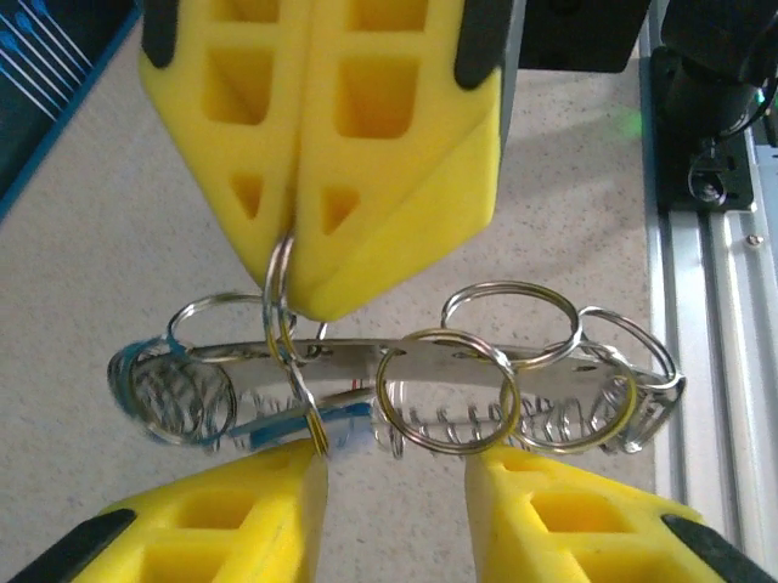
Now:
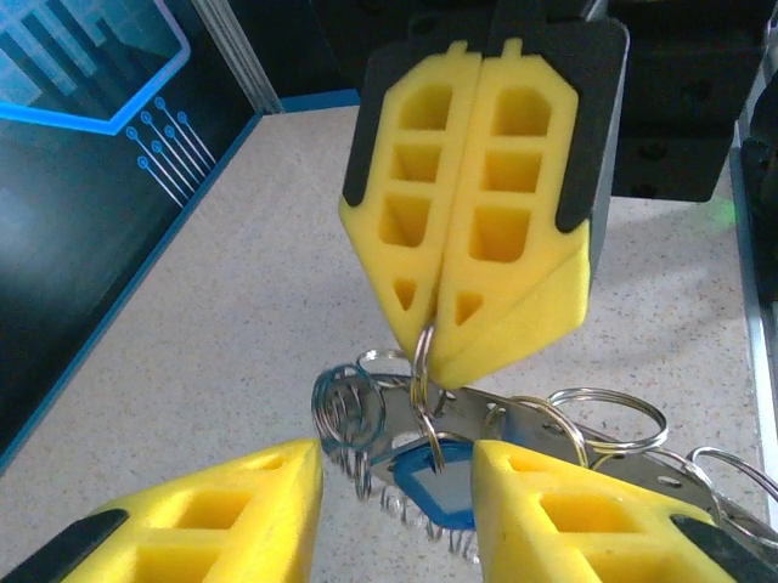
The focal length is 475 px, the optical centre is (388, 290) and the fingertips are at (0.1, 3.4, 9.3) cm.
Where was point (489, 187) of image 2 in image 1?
[357, 25]
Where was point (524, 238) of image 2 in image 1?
[412, 101]
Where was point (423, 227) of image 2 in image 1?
[267, 93]
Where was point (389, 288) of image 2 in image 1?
[226, 188]
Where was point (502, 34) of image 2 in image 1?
out of view
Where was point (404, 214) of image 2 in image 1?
[239, 77]
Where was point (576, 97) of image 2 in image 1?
out of view
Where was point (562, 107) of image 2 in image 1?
out of view
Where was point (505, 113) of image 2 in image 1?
out of view
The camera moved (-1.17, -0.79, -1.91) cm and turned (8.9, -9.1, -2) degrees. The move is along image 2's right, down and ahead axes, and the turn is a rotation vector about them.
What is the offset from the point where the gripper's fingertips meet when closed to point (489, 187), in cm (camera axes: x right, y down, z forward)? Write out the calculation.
In image 1: (357, 25)
Lens distortion: small
Without the rotation = (357, 25) rotated by (-8.9, 9.1, 2) degrees = (440, 114)
Disparity in y = 114 - 187 = -73 px
Pixels from centre = 114 - 290 = -176 px
Depth = (focal length * move down - pixels from centre * move ahead) / disparity = (475 * (-0.79) - (-176) * (-1.91)) / (-73) = (-375.25 - 336.16) / (-73) = -711.41 / (-73) = 9.7 cm
Right of the camera = (x - centre x) * depth / focal length = (489 - 388) * 9.7 / 475 = 2.1 cm
Down from the camera = (y - centre y) * depth / focal length = (187 - 290) * 9.7 / 475 = -2.1 cm
Offset = (right, down, depth) - fingertips = (2.1, -2.1, 9.7) - (0.1, 3.4, 9.3) = (2.0, -5.5, 0.4) cm
If I closed now, would that point be between the fingertips? no
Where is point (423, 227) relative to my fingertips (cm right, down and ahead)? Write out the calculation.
In image 1: (267, 93)
Lens distortion: small
Without the rotation = (267, 93) rotated by (-8.9, 9.1, 2) degrees = (354, 176)
Disparity in x = 354 - 423 = -69 px
Pixels from centre = 354 - 388 = -34 px
Depth = (focal length * move right - pixels from centre * move ahead) / disparity = (475 * (-1.17) - (-34) * (-1.91)) / (-69) = (-555.75 - 64.94) / (-69) = -620.69 / (-69) = 9.0 cm
Right of the camera = (x - centre x) * depth / focal length = (423 - 388) * 9.0 / 475 = 0.7 cm
Down from the camera = (y - centre y) * depth / focal length = (227 - 290) * 9.0 / 475 = -1.2 cm
Offset = (right, down, depth) - fingertips = (0.7, -1.2, 9.0) - (0.1, 3.4, 9.3) = (0.6, -4.6, -0.3) cm
If I closed now, would that point be between the fingertips? no
